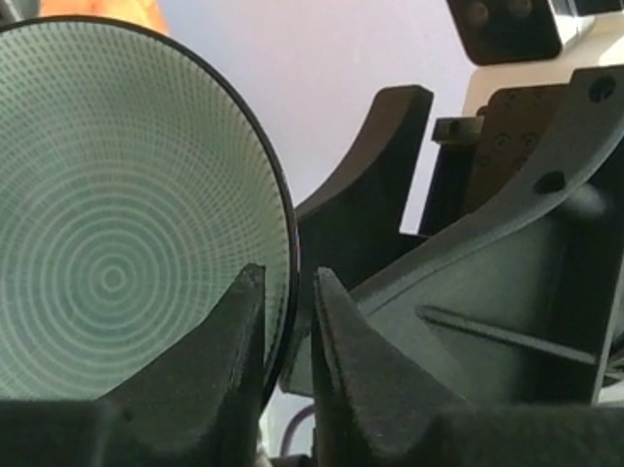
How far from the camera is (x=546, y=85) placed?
0.227 m

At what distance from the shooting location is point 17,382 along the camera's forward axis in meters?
0.178

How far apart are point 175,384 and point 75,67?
97 millimetres

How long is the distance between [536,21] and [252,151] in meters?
0.132

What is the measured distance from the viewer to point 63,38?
0.507 feet

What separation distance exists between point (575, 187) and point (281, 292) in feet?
0.265

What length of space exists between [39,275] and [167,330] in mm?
35

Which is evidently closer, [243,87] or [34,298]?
[34,298]

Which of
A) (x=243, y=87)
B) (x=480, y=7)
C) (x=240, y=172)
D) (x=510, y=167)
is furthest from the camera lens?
(x=243, y=87)

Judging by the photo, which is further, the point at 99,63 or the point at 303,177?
the point at 303,177

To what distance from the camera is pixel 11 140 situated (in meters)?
0.166

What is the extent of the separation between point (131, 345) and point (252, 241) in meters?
0.047

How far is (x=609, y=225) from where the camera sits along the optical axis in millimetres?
190

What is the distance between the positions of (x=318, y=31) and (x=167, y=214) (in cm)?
45.0

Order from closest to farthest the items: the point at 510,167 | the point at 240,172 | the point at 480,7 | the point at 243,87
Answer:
the point at 240,172 < the point at 510,167 < the point at 480,7 < the point at 243,87

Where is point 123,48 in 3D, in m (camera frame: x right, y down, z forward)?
(-0.041, -0.040, 0.156)

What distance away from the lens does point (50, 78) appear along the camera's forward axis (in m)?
0.159

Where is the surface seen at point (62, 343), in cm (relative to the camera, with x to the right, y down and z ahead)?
(-6.2, 2.7, 18.2)

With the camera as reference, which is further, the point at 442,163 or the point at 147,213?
the point at 442,163

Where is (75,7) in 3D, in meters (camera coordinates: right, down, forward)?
(-0.137, -0.130, 0.411)

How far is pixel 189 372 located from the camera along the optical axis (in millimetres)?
89

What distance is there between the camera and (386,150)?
0.791 ft

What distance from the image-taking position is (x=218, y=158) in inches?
6.26
